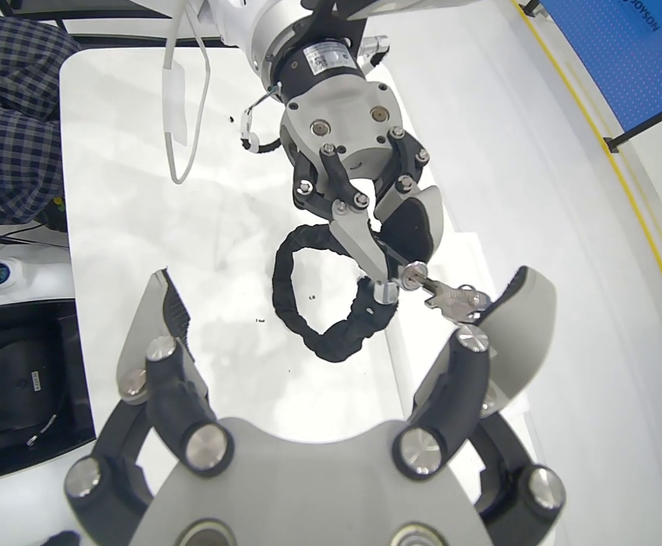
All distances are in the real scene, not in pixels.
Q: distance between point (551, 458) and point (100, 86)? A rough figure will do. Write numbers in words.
One hundred eighty-nine centimetres.
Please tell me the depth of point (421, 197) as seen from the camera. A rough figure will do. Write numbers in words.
Fifteen centimetres.
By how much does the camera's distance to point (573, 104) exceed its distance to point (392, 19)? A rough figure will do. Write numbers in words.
Fifty-one centimetres.
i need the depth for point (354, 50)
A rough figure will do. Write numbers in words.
Eighteen centimetres.
